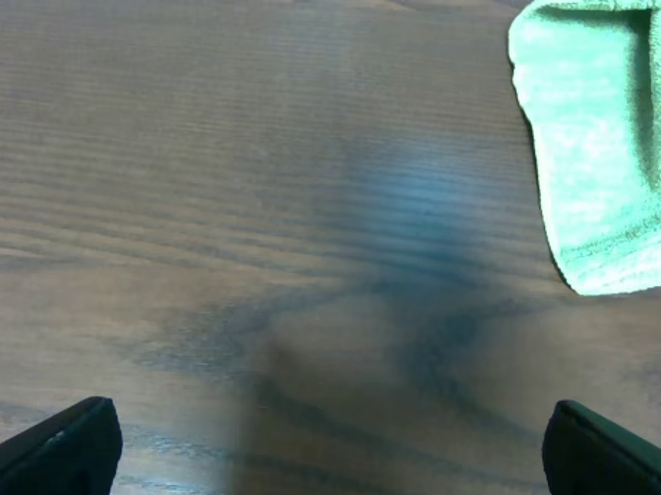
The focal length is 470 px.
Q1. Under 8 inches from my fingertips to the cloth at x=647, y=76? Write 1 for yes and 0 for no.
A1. 0

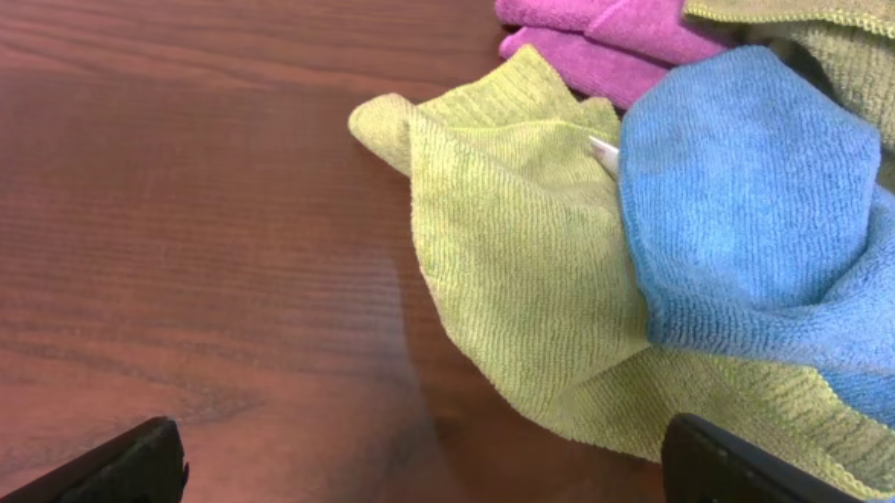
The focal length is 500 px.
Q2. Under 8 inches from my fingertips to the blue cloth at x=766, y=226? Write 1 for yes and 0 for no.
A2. 1

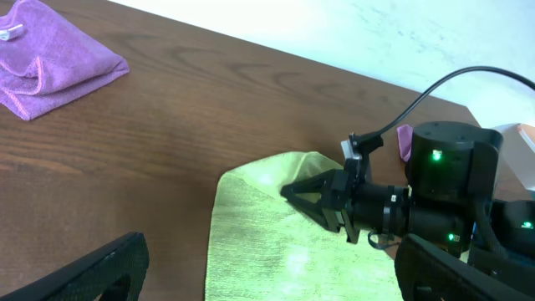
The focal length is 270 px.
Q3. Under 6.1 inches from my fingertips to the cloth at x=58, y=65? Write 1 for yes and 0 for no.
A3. 0

